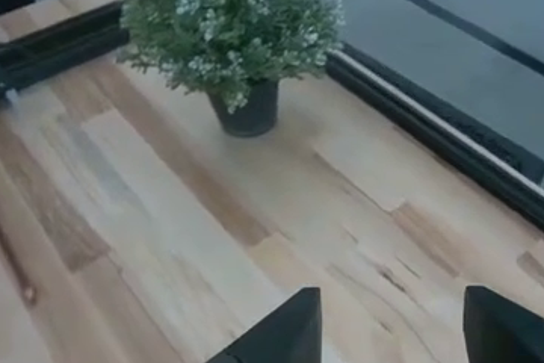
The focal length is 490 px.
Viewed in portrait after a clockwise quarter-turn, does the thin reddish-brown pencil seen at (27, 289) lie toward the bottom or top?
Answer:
top
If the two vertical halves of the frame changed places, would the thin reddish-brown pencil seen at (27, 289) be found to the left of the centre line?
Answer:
no
